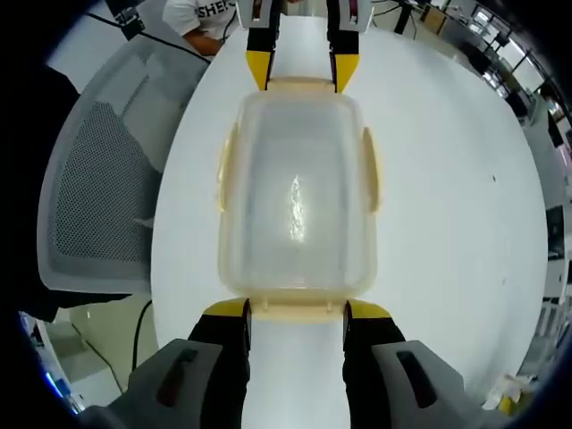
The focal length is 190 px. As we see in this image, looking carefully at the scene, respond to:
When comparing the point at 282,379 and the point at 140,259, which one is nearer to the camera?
the point at 282,379

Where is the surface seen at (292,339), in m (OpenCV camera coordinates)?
(0.000, 0.133, 0.179)

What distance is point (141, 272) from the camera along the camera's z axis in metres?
0.191

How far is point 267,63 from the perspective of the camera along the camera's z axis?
118 millimetres

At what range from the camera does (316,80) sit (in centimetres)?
14.0

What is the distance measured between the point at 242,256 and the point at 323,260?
3.31 inches

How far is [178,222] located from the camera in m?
0.204

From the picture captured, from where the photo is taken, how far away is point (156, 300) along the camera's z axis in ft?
0.611

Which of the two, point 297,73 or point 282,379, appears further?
point 297,73

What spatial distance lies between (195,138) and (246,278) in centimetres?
19.9

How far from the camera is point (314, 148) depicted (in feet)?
0.683

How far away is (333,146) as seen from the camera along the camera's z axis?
20.7 cm

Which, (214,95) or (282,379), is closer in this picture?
(282,379)

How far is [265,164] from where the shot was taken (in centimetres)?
20.5

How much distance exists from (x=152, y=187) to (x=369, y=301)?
13.28 inches

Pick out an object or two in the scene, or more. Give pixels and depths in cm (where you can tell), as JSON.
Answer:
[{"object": "white shirt", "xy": [201, 13]}, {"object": "container", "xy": [295, 197], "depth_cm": 19.2}, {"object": "table", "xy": [447, 223], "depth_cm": 19.8}, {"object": "grey mesh chair", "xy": [98, 188]}]

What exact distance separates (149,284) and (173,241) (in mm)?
81

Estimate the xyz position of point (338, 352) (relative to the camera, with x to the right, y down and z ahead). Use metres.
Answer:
(0.052, 0.155, 0.174)
